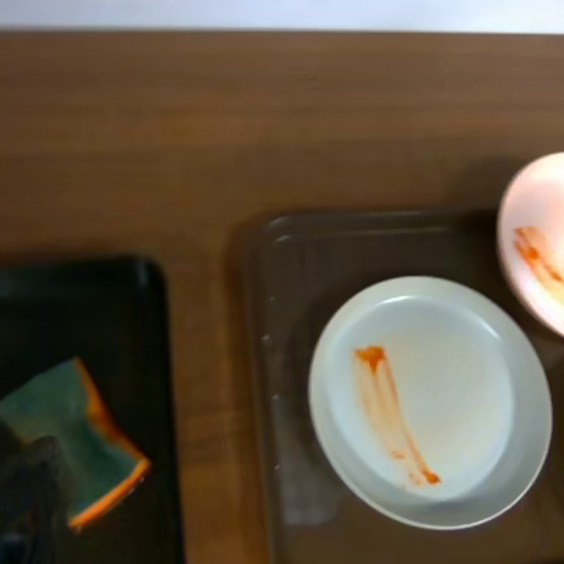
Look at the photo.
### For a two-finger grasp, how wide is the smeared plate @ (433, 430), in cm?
18.8

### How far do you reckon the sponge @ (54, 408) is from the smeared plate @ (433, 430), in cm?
26.8

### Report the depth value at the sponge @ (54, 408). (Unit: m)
0.327

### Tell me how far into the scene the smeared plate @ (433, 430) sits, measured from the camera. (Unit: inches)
15.4

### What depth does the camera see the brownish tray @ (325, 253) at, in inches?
17.3

